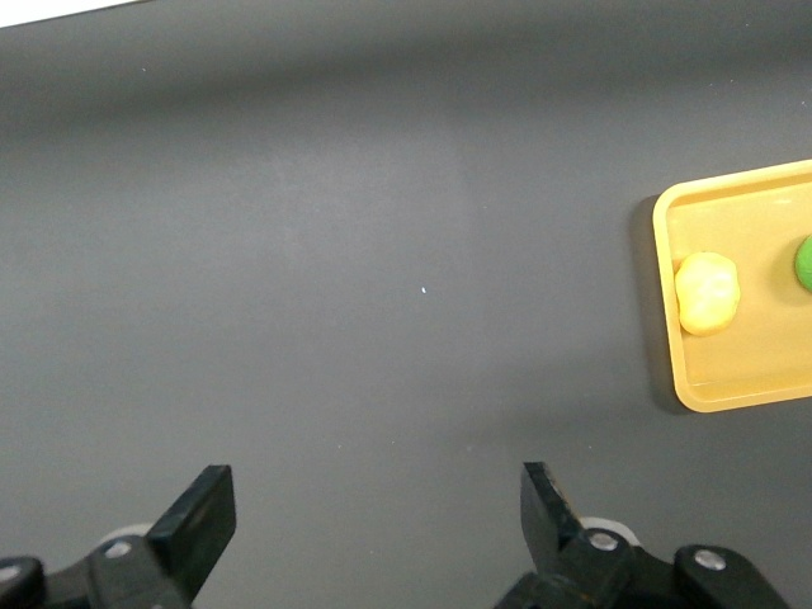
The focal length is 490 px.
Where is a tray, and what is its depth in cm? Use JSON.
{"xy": [751, 216], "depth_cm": 56.4}
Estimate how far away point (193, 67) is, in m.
0.58
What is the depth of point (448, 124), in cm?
57.0
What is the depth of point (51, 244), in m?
0.60
